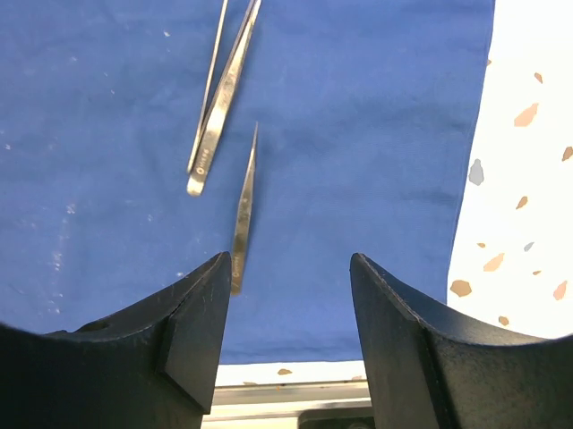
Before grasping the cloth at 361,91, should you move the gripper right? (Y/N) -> Y
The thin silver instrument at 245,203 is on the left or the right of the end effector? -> left
